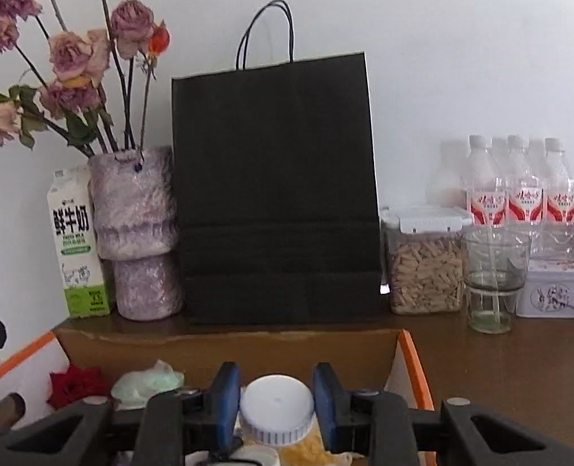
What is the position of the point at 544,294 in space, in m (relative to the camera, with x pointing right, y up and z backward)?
(0.324, -0.069, -0.452)

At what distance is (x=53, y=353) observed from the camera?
0.343m

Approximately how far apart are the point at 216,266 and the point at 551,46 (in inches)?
23.77

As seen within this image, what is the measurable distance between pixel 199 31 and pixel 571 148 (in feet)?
1.961

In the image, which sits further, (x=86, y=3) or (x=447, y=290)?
(x=86, y=3)

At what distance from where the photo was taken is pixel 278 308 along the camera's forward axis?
528 millimetres

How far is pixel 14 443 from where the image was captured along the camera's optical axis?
0.202ft

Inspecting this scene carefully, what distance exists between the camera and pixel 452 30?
532 mm

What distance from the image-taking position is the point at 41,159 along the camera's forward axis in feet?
2.183

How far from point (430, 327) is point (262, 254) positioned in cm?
22.5

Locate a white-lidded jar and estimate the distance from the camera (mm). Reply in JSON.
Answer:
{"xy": [277, 408], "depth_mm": 113}

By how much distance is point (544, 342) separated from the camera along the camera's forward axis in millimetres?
396

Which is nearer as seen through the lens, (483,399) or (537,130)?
(483,399)

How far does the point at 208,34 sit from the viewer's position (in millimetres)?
584

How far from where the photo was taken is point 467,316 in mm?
470

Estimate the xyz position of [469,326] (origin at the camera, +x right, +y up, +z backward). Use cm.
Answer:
(22.0, -10.8, -46.2)

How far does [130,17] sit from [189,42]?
174 mm

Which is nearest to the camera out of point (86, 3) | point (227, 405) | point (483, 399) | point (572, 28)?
point (227, 405)
